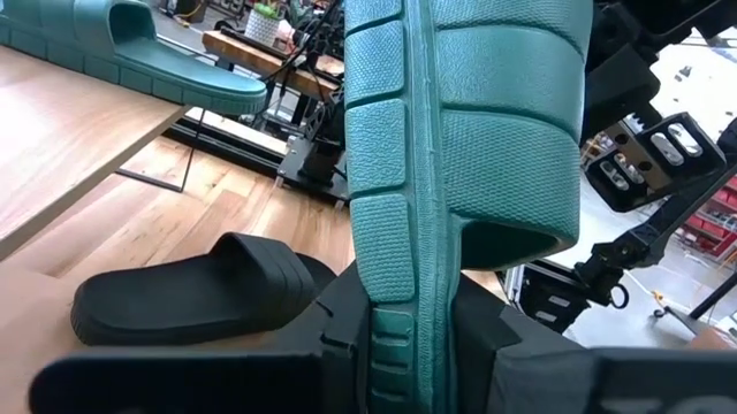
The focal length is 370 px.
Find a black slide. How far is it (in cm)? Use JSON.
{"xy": [232, 292], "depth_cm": 34.7}
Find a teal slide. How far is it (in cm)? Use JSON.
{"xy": [464, 67], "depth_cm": 8.9}
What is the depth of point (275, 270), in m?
0.35
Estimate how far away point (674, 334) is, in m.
3.22
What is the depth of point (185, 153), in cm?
59.7
